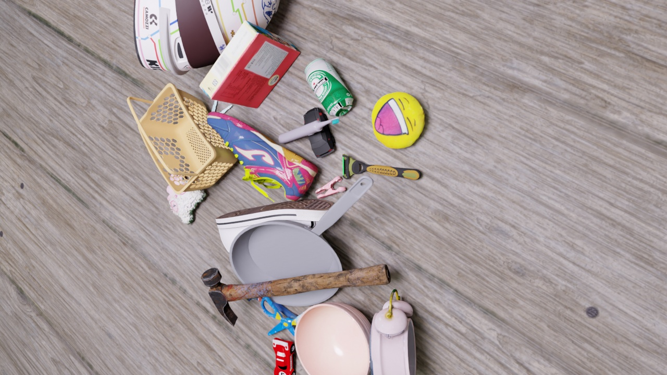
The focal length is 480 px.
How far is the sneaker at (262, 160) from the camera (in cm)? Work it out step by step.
Opposite edges: (207, 122), (311, 184)
Real span across the view ≈ 22.3 cm
Span in the image = √((311 - 207)² + (184 - 122)²) = 121 px
Distance from the camera = focal length × real span / span in the image = 480 × 22.3 / 121 = 88.5 cm
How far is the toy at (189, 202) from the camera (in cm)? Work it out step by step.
Opposite edges: (167, 197), (205, 197)
Real span across the view ≈ 8.2 cm
Span in the image = 205 - 167 = 38 px
Distance from the camera = focal length × real span / span in the image = 480 × 8.2 / 38 = 103.6 cm
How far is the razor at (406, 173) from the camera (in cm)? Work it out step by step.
Opposite edges: (342, 171), (421, 172)
Real span across the view ≈ 13.6 cm
Span in the image = √((421 - 342)² + (172 - 171)²) = 79 px
Distance from the camera = focal length × real span / span in the image = 480 × 13.6 / 79 = 82.6 cm
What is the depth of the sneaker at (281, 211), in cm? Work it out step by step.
Opposite edges: (219, 235), (332, 202)
Real span across the view ≈ 21.7 cm
Span in the image = √((332 - 219)² + (235 - 202)²) = 118 px
Distance from the camera = focal length × real span / span in the image = 480 × 21.7 / 118 = 88.3 cm
